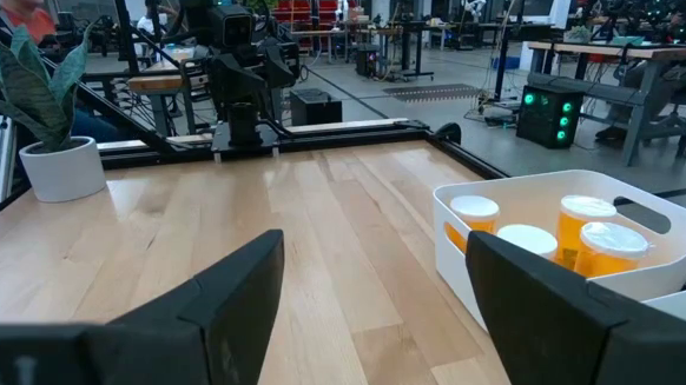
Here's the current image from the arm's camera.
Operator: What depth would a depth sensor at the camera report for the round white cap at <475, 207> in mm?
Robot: approx. 356mm
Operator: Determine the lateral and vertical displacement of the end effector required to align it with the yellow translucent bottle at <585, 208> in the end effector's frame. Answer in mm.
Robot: 213mm right; 83mm down
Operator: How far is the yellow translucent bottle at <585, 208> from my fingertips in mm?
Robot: approx. 316mm
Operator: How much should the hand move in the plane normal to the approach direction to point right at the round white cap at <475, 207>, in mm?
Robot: 117mm right; 88mm down
